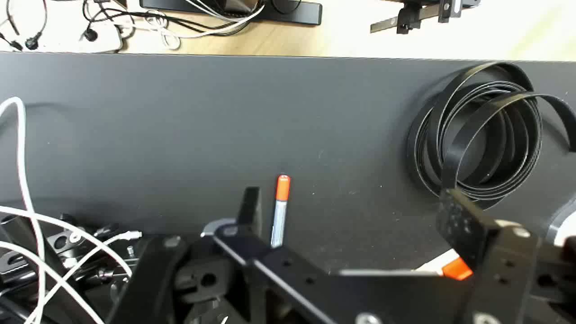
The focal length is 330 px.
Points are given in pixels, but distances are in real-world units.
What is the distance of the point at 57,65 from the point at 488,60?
63.7cm

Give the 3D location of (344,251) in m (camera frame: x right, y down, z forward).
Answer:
(0.097, 0.158, 0.591)

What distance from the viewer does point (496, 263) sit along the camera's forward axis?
0.303 feet

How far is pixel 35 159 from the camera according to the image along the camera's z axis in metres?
0.44

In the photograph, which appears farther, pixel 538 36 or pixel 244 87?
pixel 538 36

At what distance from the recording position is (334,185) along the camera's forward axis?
0.55 m

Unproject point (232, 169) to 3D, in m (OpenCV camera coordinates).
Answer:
(-0.087, 0.010, 0.503)

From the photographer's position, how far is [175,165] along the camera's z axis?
48.2cm

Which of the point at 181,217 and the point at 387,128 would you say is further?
the point at 387,128

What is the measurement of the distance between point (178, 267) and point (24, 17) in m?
1.31

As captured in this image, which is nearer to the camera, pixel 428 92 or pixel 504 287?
pixel 504 287

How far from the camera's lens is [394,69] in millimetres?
519

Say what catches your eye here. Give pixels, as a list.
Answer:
- black cable coil (423, 149)

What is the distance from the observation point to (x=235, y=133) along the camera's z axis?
48.9 cm

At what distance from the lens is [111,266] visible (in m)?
0.44

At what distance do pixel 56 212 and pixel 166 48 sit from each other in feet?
2.78

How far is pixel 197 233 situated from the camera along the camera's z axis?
1.703 ft

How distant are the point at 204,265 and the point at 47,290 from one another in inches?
15.95
